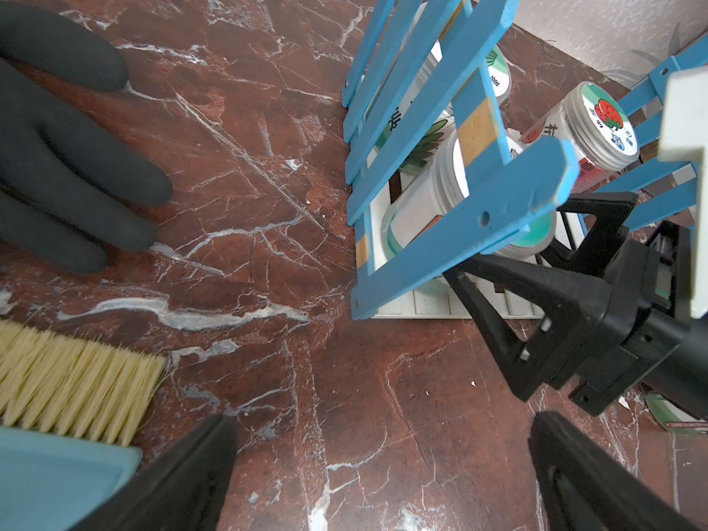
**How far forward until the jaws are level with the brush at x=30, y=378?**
Approx. 38 millimeters.

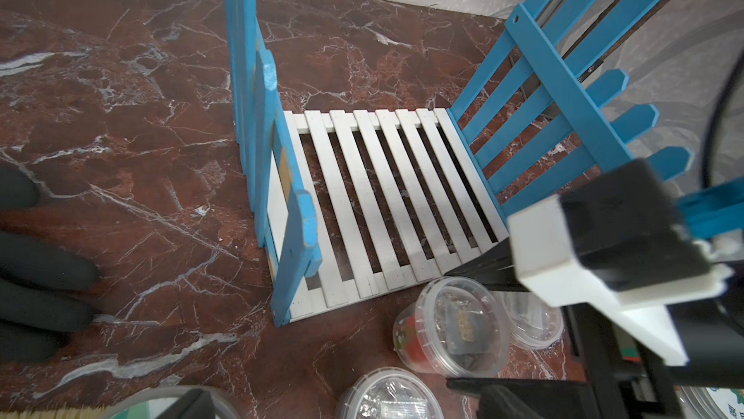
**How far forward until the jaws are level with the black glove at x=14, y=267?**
Approx. 101 millimeters.

